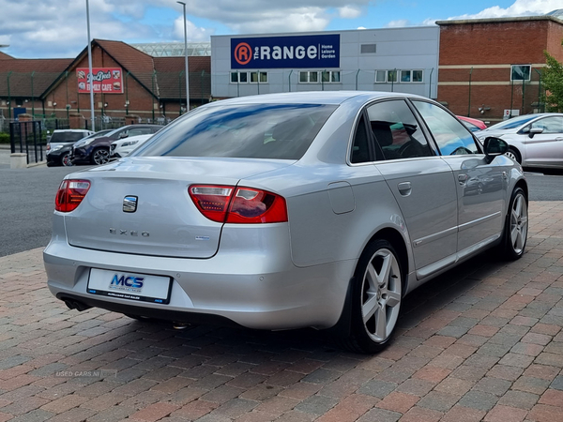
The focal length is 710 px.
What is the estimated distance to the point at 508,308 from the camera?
5.36 meters

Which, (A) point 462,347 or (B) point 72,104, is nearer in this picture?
(A) point 462,347

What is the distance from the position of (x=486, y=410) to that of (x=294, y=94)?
8.71 ft

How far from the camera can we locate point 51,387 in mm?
3945

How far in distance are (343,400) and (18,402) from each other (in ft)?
5.64

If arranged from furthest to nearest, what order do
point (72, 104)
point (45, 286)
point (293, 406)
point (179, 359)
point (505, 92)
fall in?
point (72, 104) > point (505, 92) > point (45, 286) > point (179, 359) > point (293, 406)

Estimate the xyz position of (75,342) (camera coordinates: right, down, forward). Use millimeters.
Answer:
(-1390, 890, 4762)

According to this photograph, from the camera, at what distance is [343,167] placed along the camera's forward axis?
4.23 m

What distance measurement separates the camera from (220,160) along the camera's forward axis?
4125mm

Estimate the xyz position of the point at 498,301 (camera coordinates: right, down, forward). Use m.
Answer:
(1.71, 0.71, 5.56)

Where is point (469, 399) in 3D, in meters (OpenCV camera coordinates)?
(0.97, 0.98, 3.65)

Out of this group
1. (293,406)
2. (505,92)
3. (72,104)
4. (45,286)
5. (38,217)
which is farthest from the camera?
(72,104)

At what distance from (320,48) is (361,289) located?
54.6 metres

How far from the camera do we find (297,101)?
15.8 feet

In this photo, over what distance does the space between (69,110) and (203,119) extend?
66652mm

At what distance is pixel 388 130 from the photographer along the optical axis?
492cm

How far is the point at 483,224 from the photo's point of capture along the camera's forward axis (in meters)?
5.98

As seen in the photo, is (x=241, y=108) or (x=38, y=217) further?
(x=38, y=217)

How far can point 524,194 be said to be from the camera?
712cm

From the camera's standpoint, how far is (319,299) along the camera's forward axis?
3.87 metres

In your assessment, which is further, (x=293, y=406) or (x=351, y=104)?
(x=351, y=104)

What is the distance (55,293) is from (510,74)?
5071cm

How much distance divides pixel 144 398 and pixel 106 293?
63cm
